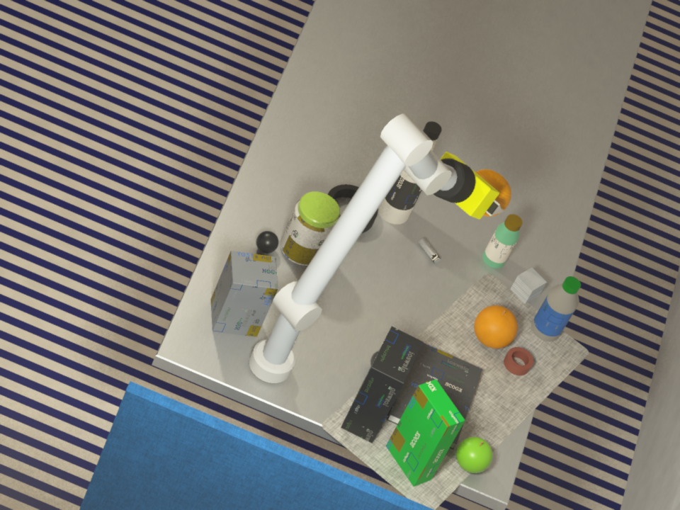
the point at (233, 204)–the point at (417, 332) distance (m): 0.40
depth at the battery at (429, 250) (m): 4.30
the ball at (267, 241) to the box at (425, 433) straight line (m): 0.49
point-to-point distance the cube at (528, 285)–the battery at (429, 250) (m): 0.19
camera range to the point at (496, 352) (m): 4.21
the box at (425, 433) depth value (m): 3.89
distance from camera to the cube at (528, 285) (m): 4.28
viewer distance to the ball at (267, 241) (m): 4.16
